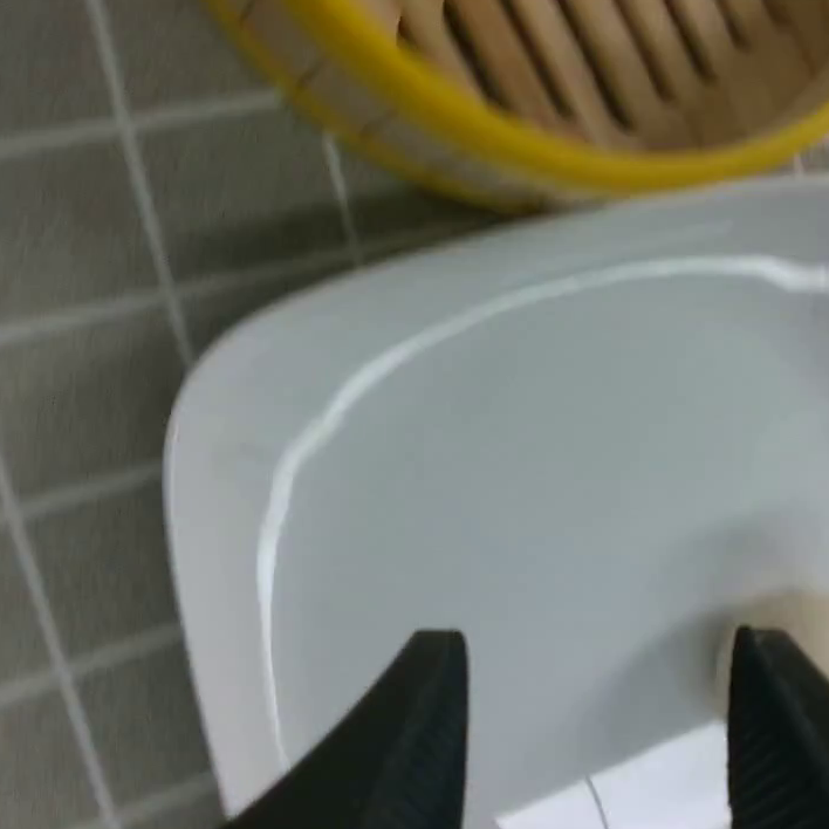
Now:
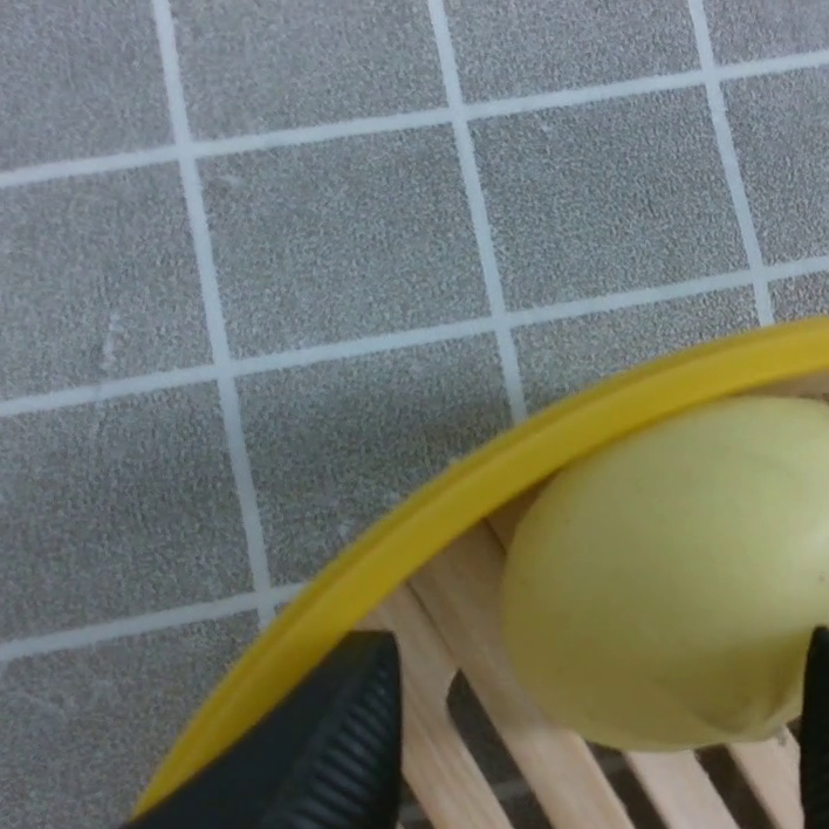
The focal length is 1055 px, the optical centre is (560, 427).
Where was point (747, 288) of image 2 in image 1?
out of view
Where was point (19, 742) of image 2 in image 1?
out of view
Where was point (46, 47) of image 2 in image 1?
out of view
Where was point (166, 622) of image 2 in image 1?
out of view
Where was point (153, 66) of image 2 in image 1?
out of view
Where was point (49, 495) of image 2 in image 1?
out of view
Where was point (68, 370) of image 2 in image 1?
out of view
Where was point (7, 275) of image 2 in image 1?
out of view
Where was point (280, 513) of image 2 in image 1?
out of view
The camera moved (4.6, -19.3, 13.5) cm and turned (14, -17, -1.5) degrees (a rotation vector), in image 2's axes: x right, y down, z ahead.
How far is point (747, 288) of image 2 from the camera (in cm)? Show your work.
Match in image 1: out of view, so can't triangulate
Estimated depth ≈ 19.3 cm
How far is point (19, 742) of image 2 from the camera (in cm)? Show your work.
Match in image 1: out of view, so can't triangulate
Estimated depth ≈ 16.7 cm
